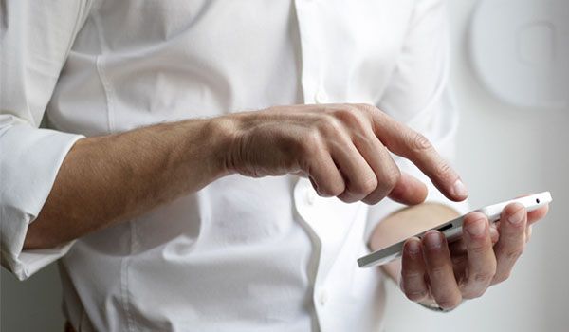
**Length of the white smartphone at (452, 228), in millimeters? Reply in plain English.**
It comes to about 133 mm.

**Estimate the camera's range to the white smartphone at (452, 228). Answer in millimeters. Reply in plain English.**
Close to 854 mm.

